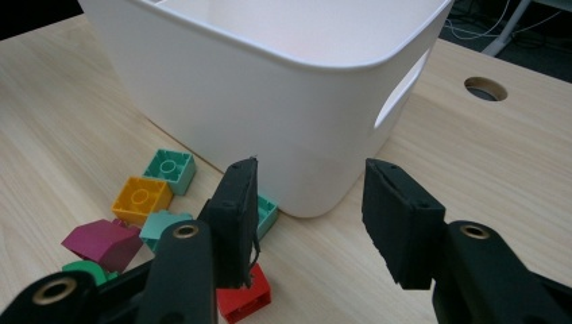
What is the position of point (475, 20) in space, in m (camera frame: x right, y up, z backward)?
(1.190, 0.881, -1.821)

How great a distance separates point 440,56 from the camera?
40.5 cm

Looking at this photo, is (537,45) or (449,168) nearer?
(449,168)

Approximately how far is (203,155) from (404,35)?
8.06 inches

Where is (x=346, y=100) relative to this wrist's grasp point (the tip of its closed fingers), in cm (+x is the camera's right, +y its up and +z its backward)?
(1.8, 3.4, -1.8)

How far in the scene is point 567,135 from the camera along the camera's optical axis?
1.018 ft

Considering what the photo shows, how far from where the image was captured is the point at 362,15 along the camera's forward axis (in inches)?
10.59

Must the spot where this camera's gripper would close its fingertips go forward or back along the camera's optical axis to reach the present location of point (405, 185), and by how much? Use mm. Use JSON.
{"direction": "back", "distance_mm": 32}

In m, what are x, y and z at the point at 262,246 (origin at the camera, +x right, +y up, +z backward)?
(-0.018, -0.065, -0.224)

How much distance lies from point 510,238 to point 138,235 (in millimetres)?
289

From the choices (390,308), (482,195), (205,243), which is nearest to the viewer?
(205,243)

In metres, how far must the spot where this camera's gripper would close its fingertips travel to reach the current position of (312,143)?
0.047

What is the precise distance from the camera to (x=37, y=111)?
0.315 meters

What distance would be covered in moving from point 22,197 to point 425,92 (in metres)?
0.420

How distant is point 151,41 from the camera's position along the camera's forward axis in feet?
0.584

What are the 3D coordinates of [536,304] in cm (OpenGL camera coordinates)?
(4.1, -2.4, -4.8)

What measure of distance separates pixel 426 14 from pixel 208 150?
208mm

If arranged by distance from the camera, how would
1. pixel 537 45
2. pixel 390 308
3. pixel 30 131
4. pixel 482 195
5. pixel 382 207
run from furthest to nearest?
pixel 537 45 > pixel 30 131 > pixel 482 195 > pixel 390 308 > pixel 382 207

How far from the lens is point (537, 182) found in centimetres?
26.9

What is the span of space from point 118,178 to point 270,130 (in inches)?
6.90

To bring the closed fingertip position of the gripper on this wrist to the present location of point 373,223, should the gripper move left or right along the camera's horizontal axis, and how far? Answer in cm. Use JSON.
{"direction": "right", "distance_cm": 1.8}

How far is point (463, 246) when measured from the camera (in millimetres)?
62

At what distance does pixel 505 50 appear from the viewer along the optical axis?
1610 mm

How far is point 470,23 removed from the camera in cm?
179.7

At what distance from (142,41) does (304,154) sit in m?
0.126

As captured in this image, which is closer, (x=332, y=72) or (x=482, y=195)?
(x=332, y=72)
